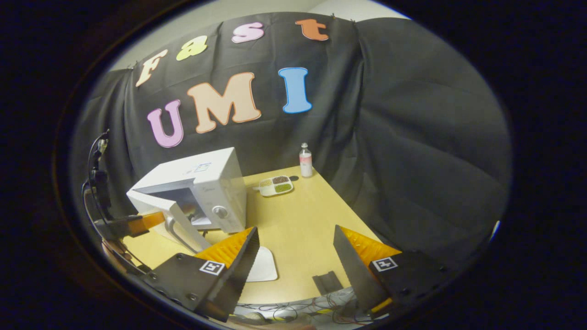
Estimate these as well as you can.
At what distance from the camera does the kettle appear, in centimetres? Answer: not in the image
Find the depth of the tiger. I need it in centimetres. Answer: tiger not visible
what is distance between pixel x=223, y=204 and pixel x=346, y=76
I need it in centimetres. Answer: 92.1
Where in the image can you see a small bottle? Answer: x=305, y=160
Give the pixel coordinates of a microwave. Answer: x=202, y=178
